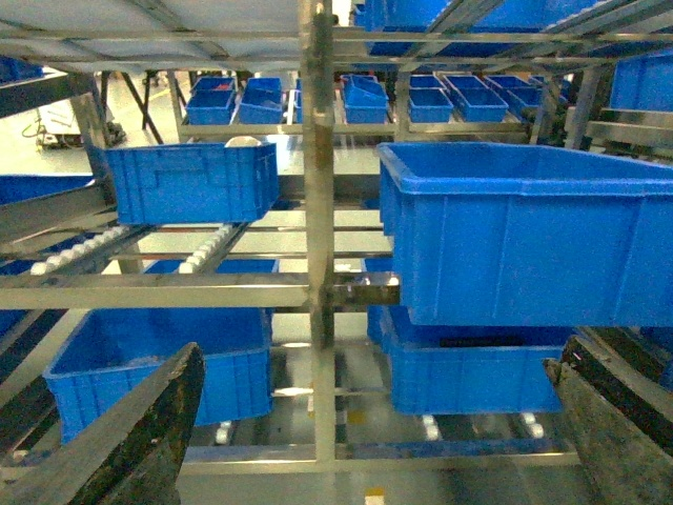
What's the depth of the spot at (92, 466) in this frame? [m] No need to be exact. Answer: 0.06 m
What's the depth of the spot at (326, 120) in this frame? [m] No need to be exact. Answer: 0.51 m
What's the depth of the spot at (72, 447) in this frame? [m] No need to be exact. Answer: 0.07 m
